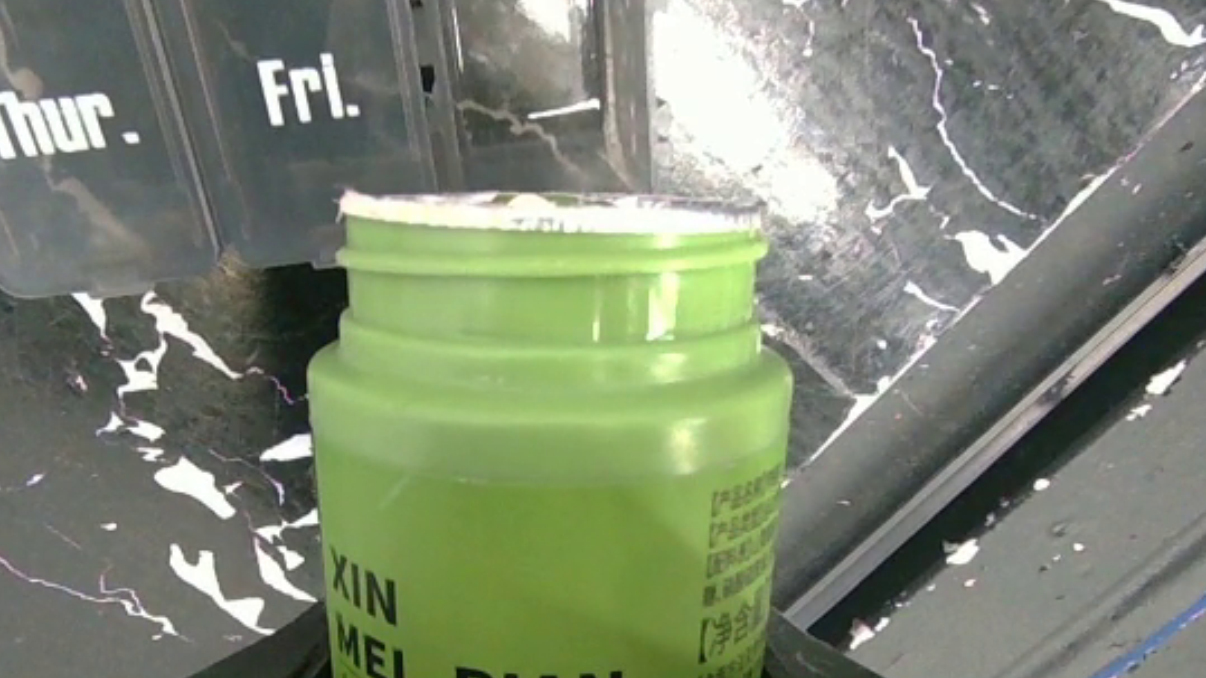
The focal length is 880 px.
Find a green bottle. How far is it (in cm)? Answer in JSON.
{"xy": [551, 399], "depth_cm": 7.3}
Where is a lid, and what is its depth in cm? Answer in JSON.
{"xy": [14, 21], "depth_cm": 9.3}
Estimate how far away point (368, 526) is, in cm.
8.0
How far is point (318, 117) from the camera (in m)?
0.103
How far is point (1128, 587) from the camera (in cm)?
19.5
